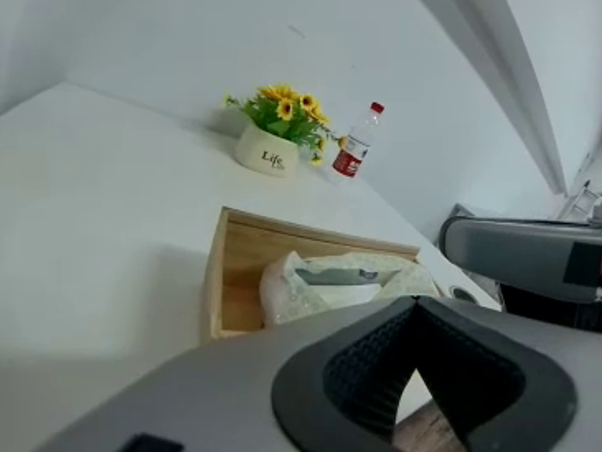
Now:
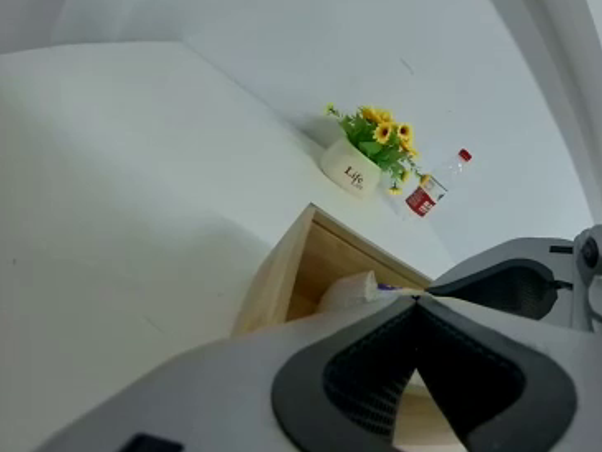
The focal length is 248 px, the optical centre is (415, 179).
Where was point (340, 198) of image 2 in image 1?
[264, 184]
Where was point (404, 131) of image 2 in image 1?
[307, 101]
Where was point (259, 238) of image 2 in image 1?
[193, 250]
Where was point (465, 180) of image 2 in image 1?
[384, 131]
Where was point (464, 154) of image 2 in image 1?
[376, 106]
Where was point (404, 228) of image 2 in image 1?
[339, 193]
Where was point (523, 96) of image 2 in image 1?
[425, 36]
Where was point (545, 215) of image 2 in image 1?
[472, 144]
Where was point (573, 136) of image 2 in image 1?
[483, 65]
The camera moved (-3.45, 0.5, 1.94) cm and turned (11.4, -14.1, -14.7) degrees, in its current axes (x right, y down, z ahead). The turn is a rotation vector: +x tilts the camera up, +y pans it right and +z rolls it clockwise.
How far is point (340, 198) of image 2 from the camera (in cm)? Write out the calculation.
Match in image 1: (264, 184)
Lens distortion: too large to triangulate
Depth by eye ≈ 42.2 cm
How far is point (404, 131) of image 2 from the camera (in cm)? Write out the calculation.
Match in image 1: (307, 101)
Lens distortion: too large to triangulate
Depth by eye ≈ 45.0 cm
